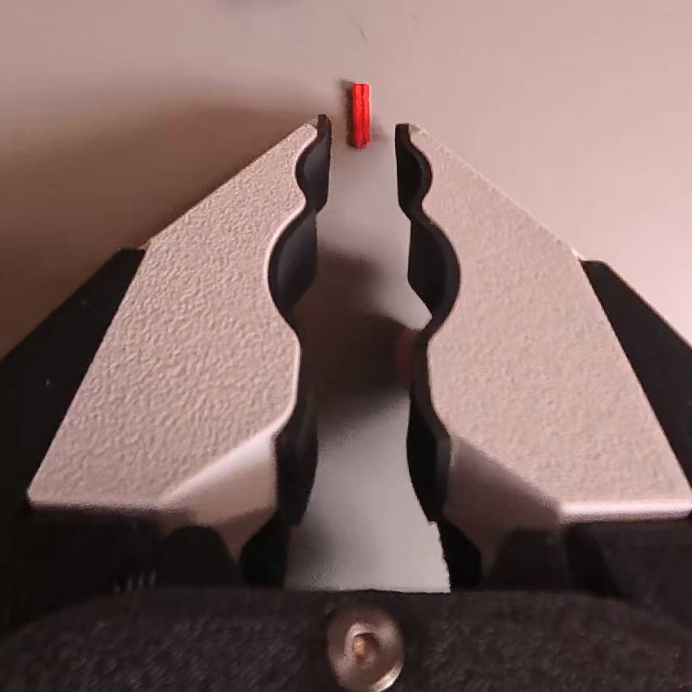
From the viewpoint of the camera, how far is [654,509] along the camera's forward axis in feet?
0.222

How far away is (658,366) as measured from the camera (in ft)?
0.260

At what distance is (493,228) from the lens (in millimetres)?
98

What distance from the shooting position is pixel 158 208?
15.6 centimetres

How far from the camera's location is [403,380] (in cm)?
16.0

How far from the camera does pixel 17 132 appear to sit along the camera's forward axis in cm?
15.5

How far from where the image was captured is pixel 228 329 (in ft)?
0.278

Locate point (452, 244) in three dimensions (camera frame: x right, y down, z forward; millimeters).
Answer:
(16, -16, 96)

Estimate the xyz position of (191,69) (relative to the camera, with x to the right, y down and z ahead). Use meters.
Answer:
(-0.038, -0.069, 0.152)

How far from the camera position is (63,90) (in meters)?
0.153

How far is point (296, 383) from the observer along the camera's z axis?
0.079m

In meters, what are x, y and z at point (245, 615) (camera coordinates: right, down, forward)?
(-0.008, 0.020, 0.058)
